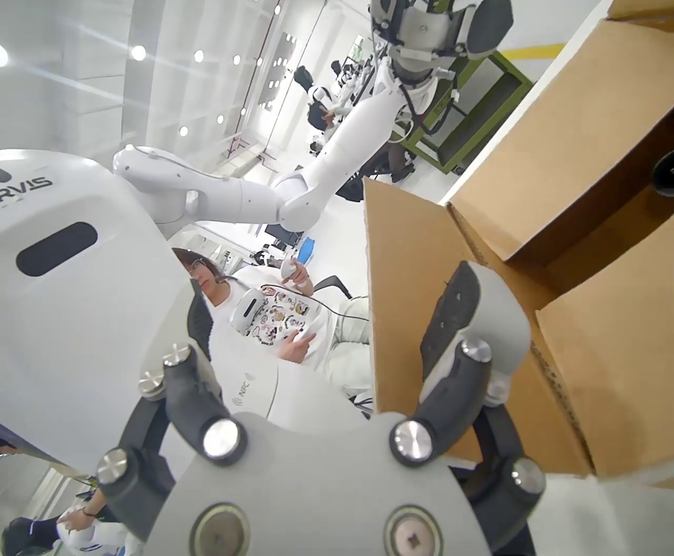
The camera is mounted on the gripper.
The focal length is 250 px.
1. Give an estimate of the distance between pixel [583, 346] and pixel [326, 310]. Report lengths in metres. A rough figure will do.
I get 0.88 metres.
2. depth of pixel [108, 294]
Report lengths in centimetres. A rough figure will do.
The camera is 23 centimetres from pixel [108, 294].
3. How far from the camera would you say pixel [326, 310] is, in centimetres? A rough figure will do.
Around 100 centimetres.
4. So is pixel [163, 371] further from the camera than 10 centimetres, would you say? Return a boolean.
False
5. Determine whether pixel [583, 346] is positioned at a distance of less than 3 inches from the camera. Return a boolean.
False
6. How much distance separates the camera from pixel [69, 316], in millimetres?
That's 200 millimetres.
